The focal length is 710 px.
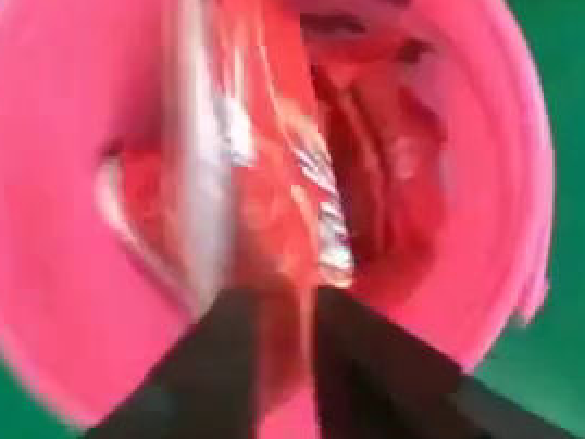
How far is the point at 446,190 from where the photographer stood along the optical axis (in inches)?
8.42

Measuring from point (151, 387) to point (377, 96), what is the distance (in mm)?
170

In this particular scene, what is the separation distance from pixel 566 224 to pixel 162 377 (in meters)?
0.220

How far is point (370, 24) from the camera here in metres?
0.223

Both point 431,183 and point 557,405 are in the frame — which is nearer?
point 431,183

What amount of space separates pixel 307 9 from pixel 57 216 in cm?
10.4

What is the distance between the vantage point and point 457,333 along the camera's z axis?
16.0 centimetres

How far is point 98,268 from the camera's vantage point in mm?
226

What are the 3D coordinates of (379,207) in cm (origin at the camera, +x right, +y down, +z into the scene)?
(2.7, -0.4, 22.6)

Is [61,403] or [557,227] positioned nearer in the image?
[61,403]

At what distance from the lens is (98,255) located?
0.229 meters

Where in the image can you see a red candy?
(257, 129)

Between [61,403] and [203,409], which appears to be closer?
[203,409]

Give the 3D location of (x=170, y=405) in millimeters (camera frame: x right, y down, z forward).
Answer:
(-12, 18, 68)

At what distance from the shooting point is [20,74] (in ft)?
0.624

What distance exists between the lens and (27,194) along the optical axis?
0.203 meters

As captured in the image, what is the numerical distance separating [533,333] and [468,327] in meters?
0.119

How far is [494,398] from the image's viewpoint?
7.3 cm
